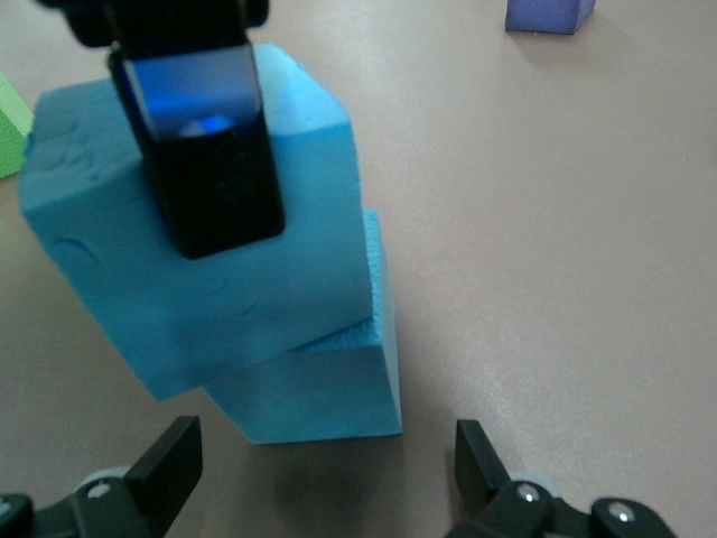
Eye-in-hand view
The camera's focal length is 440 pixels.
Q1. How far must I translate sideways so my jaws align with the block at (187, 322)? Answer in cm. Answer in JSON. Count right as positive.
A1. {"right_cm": -3.2}

